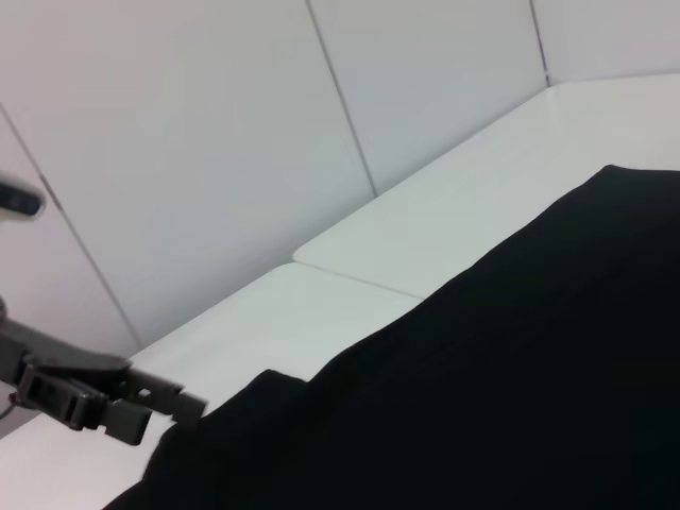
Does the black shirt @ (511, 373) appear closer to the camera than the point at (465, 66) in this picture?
Yep.

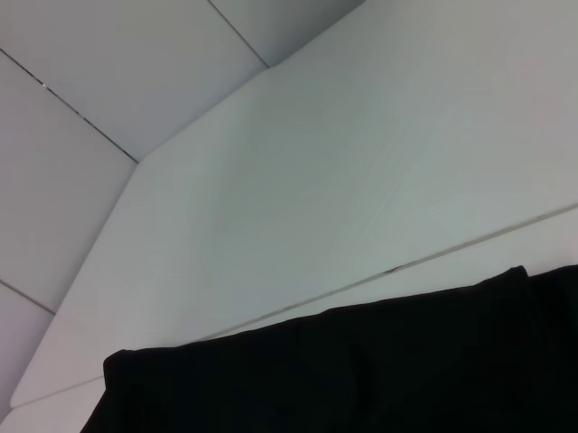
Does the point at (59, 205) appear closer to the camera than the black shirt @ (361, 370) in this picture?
Nope.

